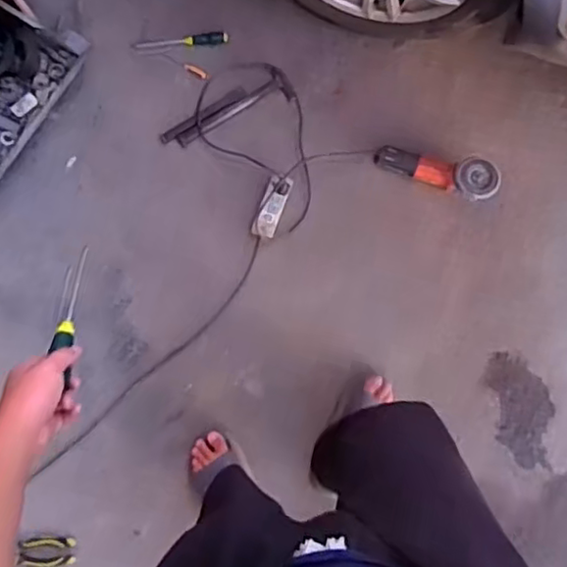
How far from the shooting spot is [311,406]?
54.29 inches

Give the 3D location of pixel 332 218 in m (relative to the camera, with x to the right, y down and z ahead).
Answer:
(0.114, -0.160, 1.490)

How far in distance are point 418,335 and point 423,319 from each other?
40 mm

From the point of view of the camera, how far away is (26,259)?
1463mm

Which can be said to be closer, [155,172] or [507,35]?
[507,35]

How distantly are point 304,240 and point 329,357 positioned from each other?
0.274 m

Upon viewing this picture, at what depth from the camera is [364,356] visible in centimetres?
151.0

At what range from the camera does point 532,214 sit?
157.5 centimetres

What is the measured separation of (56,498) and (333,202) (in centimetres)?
88.0

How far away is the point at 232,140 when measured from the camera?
149.1 cm

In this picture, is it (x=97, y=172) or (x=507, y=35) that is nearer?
(x=507, y=35)

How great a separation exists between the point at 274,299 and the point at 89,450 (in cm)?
51.2

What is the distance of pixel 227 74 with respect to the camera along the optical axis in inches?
59.70

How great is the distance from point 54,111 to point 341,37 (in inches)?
29.39

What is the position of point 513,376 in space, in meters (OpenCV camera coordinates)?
(0.518, 0.200, 1.478)

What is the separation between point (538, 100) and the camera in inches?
60.99

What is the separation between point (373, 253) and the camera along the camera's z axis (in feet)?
4.943

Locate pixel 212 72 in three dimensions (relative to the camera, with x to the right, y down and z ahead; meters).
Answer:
(-0.176, -0.526, 1.512)

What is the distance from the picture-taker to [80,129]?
1.489 m

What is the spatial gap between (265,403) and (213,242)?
1.247ft

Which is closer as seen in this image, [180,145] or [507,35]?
[507,35]
